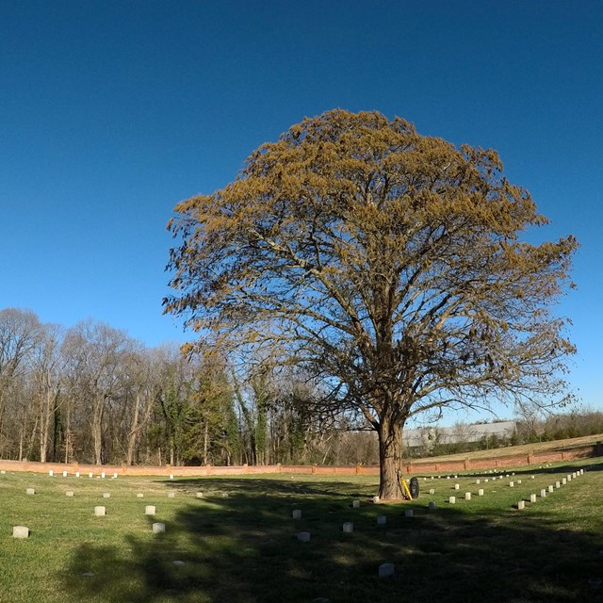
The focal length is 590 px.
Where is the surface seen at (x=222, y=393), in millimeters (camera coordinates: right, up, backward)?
(-2428, -2835, -18266)

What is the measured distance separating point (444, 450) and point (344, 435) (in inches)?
2033

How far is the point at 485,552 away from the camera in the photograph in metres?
8.77

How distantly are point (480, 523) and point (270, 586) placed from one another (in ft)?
20.3

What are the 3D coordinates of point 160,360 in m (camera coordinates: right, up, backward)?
(-15.30, -6.40, -64.31)

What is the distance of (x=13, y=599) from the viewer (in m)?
6.28

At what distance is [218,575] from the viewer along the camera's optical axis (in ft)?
25.7

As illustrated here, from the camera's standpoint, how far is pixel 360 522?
43.9ft

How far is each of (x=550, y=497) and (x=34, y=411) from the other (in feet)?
189

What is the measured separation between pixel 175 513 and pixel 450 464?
1561 inches

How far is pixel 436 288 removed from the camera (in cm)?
1811

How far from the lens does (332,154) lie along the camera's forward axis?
661 inches

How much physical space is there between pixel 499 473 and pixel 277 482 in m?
13.4

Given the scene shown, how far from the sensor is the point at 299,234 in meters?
17.6

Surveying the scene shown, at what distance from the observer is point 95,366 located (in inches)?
2442

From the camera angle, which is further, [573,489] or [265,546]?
[573,489]

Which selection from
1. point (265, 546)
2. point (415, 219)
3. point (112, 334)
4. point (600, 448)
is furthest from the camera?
point (112, 334)

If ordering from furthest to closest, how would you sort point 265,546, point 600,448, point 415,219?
point 600,448 → point 415,219 → point 265,546

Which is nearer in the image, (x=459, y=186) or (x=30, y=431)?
(x=459, y=186)

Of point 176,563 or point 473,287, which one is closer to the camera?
point 176,563

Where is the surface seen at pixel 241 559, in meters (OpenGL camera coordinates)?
(-0.91, -3.92, -9.01)

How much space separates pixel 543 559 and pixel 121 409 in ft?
220

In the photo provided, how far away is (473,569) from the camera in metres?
7.74
